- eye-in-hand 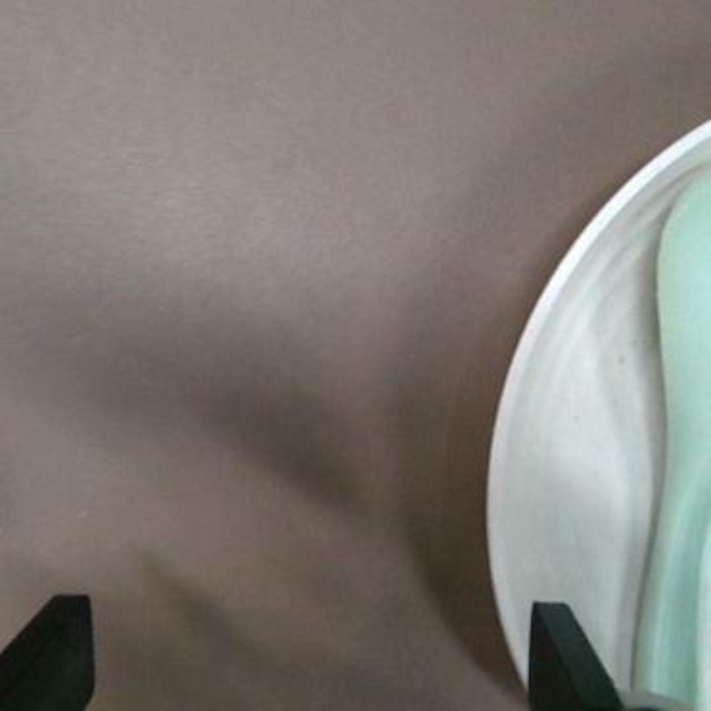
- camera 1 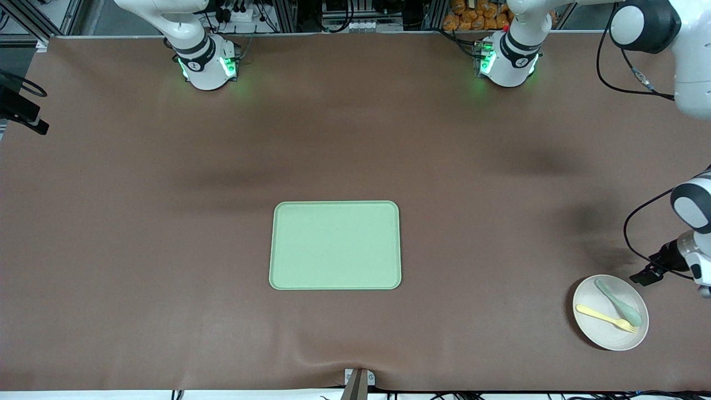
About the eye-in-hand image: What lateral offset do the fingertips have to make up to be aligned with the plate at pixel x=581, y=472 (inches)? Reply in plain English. Relative to the jaws, the side-to-side position of the plate at pixel x=581, y=472 is 2.7 in to the right.
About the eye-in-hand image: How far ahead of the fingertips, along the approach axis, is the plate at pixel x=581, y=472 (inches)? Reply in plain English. The approach-axis offset between the TCP and the plate at pixel x=581, y=472 is 1.4 in.
